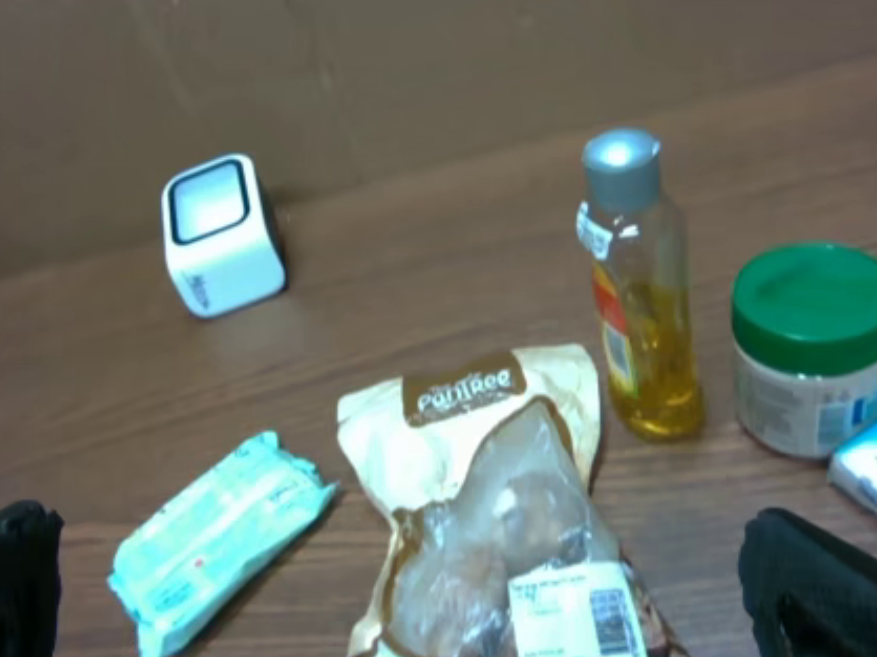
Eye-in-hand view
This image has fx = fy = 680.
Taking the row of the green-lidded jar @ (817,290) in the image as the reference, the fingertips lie below it.
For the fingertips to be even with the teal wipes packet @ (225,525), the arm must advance 216 mm.
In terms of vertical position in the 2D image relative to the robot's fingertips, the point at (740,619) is further down.
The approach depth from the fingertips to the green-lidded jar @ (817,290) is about 197 mm.
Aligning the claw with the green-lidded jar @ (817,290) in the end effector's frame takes 172 mm right and 51 mm down.
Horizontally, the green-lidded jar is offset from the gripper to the right.
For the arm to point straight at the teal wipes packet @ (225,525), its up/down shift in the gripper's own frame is 204 mm down.
